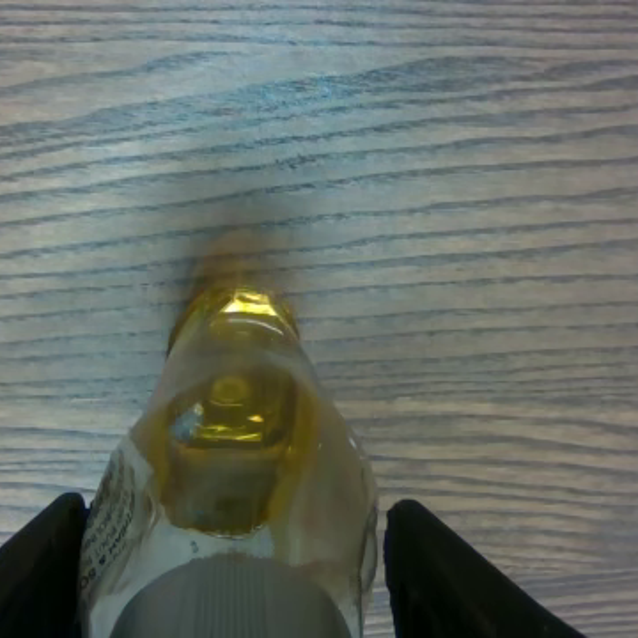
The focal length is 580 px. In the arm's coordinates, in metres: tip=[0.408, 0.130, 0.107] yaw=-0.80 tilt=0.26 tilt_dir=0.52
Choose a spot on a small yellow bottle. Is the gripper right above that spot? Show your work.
Small yellow bottle: pixel (234, 511)
Where the gripper would land: (236, 359)
Gap right in the picture: about -0.004 m
Gap up in the picture: about 0.013 m (measured parallel to the ground, though from here the point appears below the landing spot)
Picture right, in the arm's axes = (cos(yaw), sin(yaw)) = (cos(-0.80), sin(-0.80)) = (0.697, -0.717)
Picture up, in the arm's axes = (-sin(yaw), cos(yaw)) = (0.717, 0.697)
Move = gap right * picture right + gap up * picture up = -0.004 * (0.697, -0.717) + 0.013 * (0.717, 0.697) = (0.007, 0.012) m
Goal = tip + move = (0.408, 0.130) + (0.007, 0.012) = (0.415, 0.142) m
Distance to move = sqrt(0.007^2 + 0.012^2) = 0.014 m
Lined up (within 0.02 m)? 0.014 < 0.02, so yes
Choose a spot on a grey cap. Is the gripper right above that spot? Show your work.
Grey cap: pixel (227, 596)
Where the gripper would land: (236, 359)
Gap right in the picture: about -0.004 m
Gap up in the picture: about 0.010 m (measured parallel to the ground, though from here the point appears below the landing spot)
Picture right, in the arm's axes = (cos(yaw), sin(yaw)) = (cos(-0.80), sin(-0.80)) = (0.697, -0.717)
Picture up, in the arm's axes = (-sin(yaw), cos(yaw)) = (0.717, 0.697)
Move = gap right * picture right + gap up * picture up = -0.004 * (0.697, -0.717) + 0.010 * (0.717, 0.697) = (0.004, 0.010) m
Goal = tip + move = (0.408, 0.130) + (0.004, 0.010) = (0.412, 0.140) m
Distance to move = sqrt(0.004^2 + 0.010^2) = 0.011 m
Lined up (within 0.02 m)? 0.011 < 0.02, so yes
